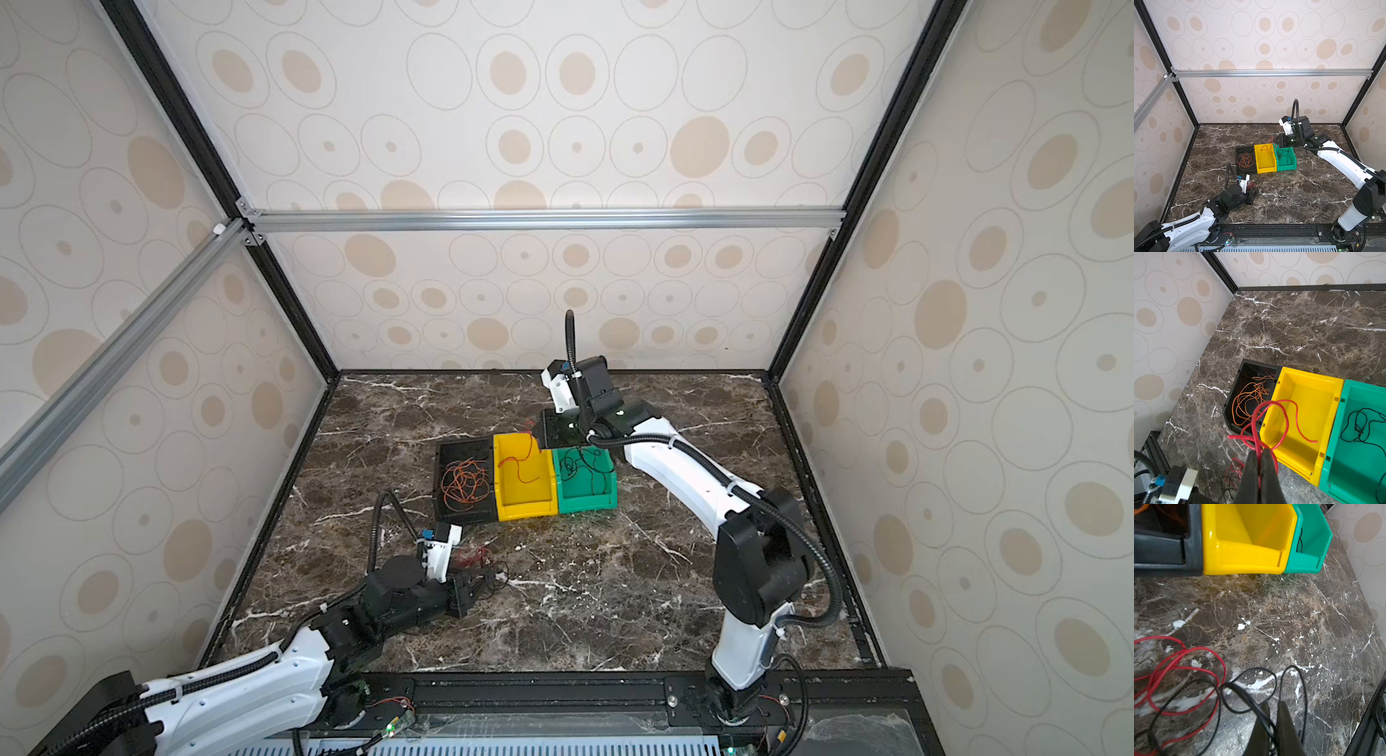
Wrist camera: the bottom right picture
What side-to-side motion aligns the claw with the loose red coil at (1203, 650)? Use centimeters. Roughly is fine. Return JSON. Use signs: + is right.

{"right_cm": -7}

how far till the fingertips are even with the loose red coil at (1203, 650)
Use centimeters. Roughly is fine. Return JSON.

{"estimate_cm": 5}

